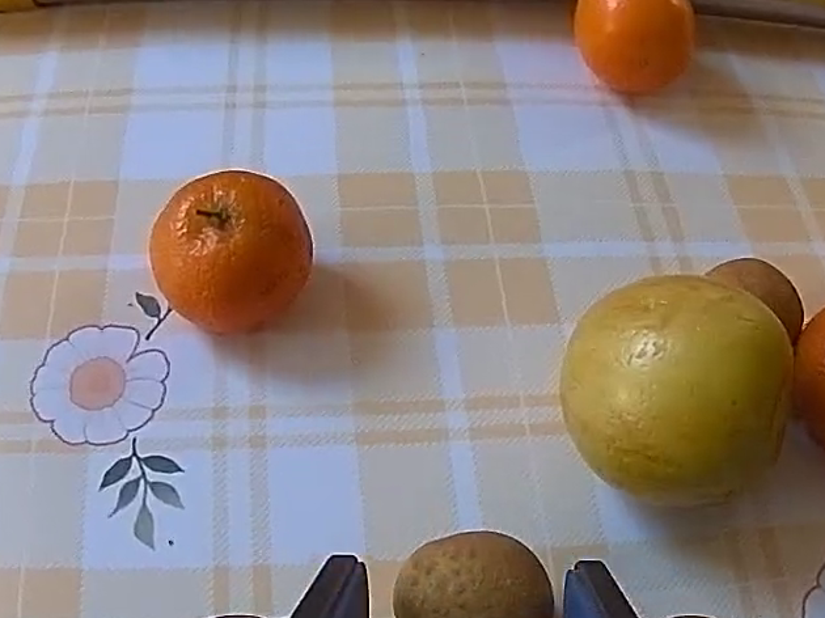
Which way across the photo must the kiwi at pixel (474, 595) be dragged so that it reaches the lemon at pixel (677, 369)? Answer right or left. right
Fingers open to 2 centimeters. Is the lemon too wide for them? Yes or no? yes
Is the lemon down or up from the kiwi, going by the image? up
